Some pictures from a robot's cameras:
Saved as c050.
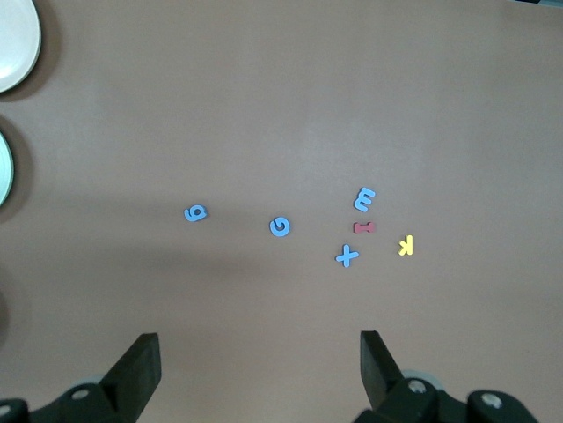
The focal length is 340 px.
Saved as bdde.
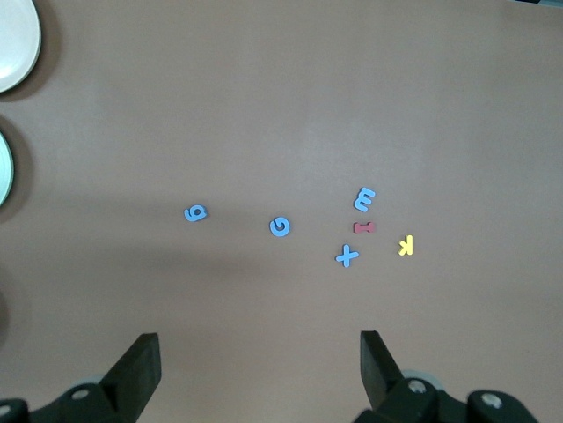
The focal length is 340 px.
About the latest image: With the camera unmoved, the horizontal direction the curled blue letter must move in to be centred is right.
